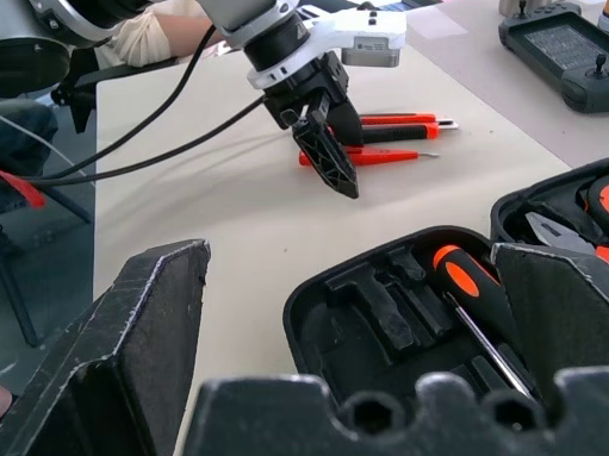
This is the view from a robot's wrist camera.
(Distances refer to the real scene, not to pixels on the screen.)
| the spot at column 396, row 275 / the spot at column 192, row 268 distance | 8.6 inches |
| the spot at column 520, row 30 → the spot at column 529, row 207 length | 12.6 inches |
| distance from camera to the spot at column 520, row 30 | 21.0 inches |
